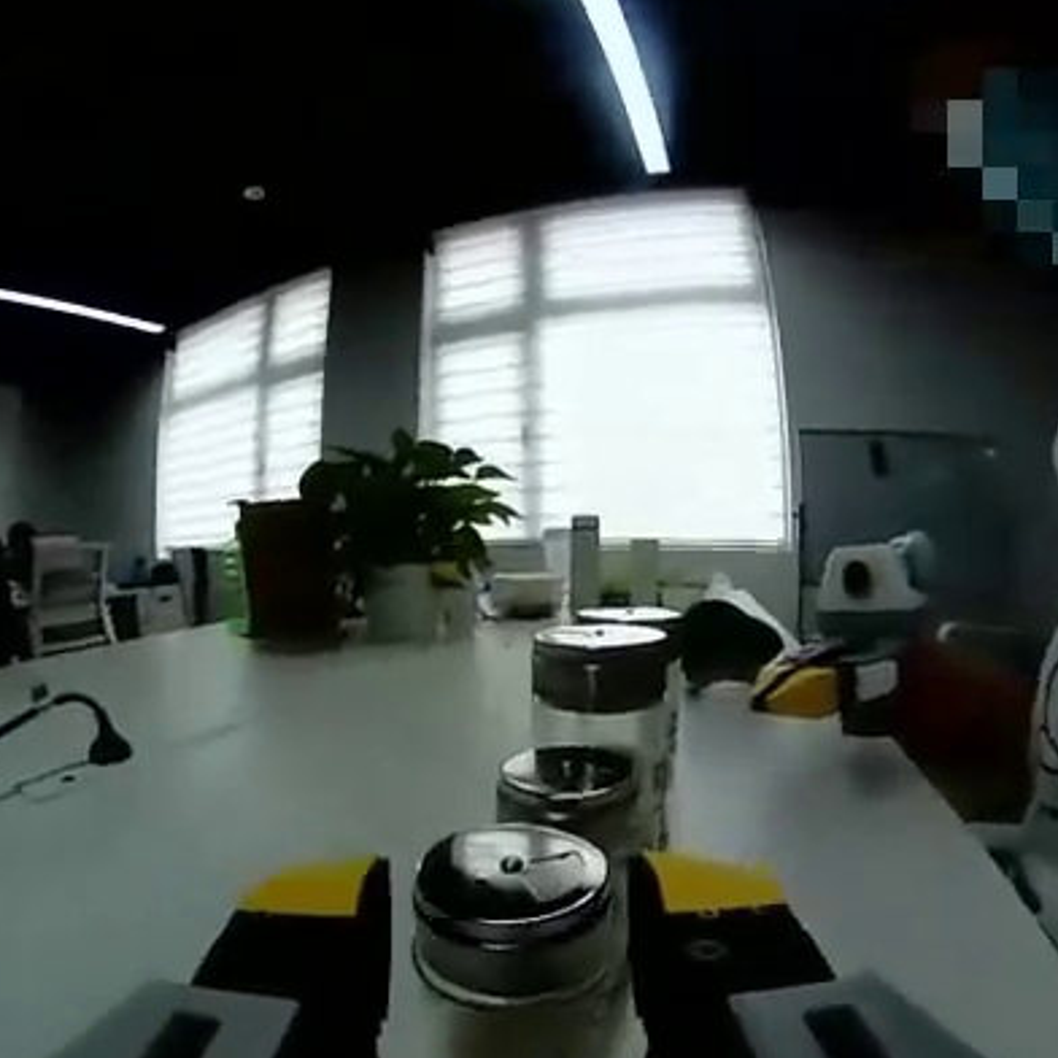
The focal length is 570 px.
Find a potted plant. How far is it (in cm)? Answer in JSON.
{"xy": [408, 506], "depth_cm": 96.3}
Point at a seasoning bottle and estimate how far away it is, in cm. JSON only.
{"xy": [516, 924], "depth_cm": 10.1}
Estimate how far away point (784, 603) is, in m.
2.19
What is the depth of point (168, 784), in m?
0.34
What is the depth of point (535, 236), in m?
2.47
